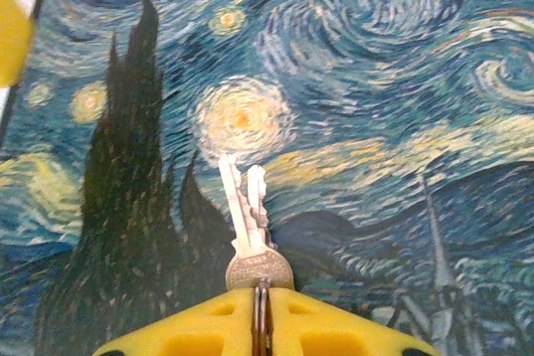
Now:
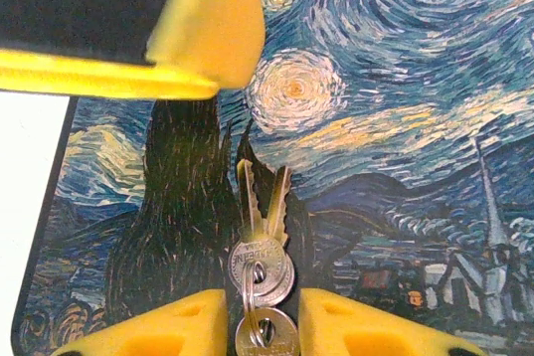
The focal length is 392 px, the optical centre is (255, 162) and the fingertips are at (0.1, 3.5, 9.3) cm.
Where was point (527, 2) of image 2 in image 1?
[471, 37]
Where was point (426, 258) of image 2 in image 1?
[373, 301]
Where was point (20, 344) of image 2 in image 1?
out of view
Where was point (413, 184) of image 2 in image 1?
[361, 223]
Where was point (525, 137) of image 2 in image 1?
[469, 175]
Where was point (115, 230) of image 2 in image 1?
[47, 272]
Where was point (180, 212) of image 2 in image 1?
[120, 251]
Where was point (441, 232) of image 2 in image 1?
[388, 273]
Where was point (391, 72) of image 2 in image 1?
[340, 103]
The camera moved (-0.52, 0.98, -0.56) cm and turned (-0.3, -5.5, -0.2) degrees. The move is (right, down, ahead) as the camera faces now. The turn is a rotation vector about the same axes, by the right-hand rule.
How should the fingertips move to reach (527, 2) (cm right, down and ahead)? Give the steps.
Match in image 1: (471, 37)
Lens distortion: small
Without the rotation = (471, 37) rotated by (0.3, 5.5, 0.2) degrees = (524, 28)
Parallax in y = 28 − 2 = 26 px
Pixels from centre = 28 − 162 = -134 px
Depth = (focal length × move down − pixels from centre × move ahead) ÷ parallax = (392 × 0.98 − (-134) × (-0.56)) ÷ 26 = (384.16 − 75.04) ÷ 26 = 309.12 ÷ 26 = 11.9 cm
Right of the camera = (x − centre x) × depth ÷ focal length = (527 − 255) × 11.9 ÷ 392 = 8.3 cm
Down from the camera = (y − centre y) × depth ÷ focal length = (2 − 162) × 11.9 ÷ 392 = -4.9 cm
Offset = (right, down, depth) − fingertips = (8.3, -4.9, 11.9) − (0.1, 3.5, 9.3) = (8.2, -8.4, 2.6) cm
Between the fingers? no
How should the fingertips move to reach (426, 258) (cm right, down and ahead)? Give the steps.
Match in image 1: (373, 301)
Lens distortion: small
Without the rotation = (373, 301) rotated by (0.3, 5.5, 0.2) degrees = (415, 304)
Parallax in y = 304 − 258 = 46 px
Pixels from centre = 304 − 162 = 142 px
Depth = (focal length × move down − pixels from centre × move ahead) ÷ parallax = (392 × 0.98 − 142 × (-0.56)) ÷ 46 = (384.16 − (-79.52)) ÷ 46 = 463.68 ÷ 46 = 10.1 cm
Right of the camera = (x − centre x) × depth ÷ focal length = (426 − 255) × 10.1 ÷ 392 = 4.4 cm
Down from the camera = (y − centre y) × depth ÷ focal length = (258 − 162) × 10.1 ÷ 392 = 2.5 cm
Offset = (right, down, depth) − fingertips = (4.4, 2.5, 10.1) − (0.1, 3.5, 9.3) = (4.3, -1.0, 0.8) cm
Between the fingers? maybe
